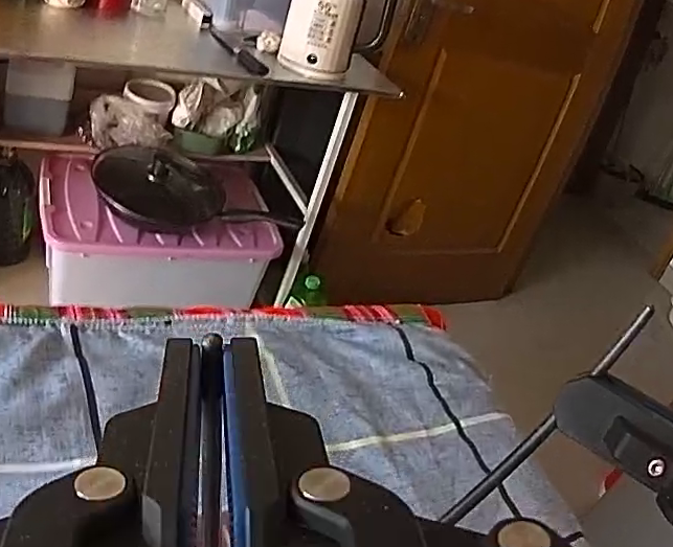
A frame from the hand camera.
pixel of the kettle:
(334, 22)
